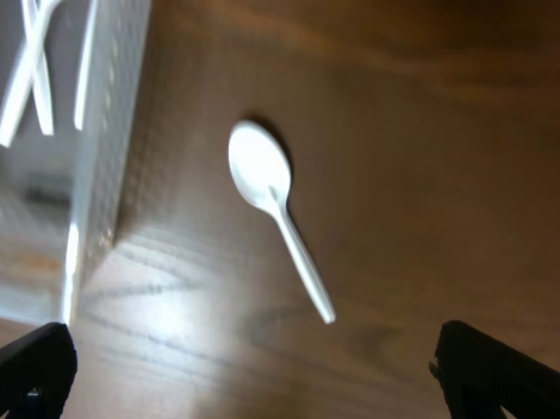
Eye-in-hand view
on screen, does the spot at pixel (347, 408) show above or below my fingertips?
Below.

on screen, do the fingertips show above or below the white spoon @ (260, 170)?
Below.

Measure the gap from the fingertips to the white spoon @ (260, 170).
19.6 cm.

